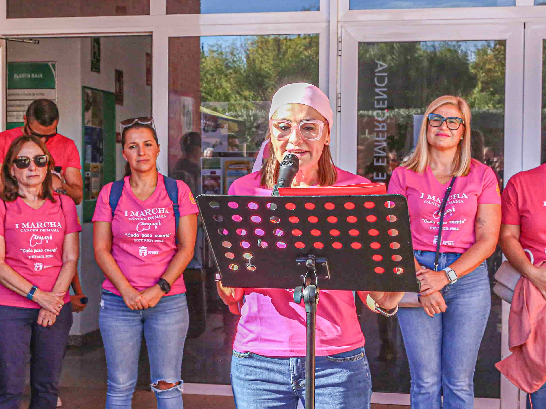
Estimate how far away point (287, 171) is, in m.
2.250
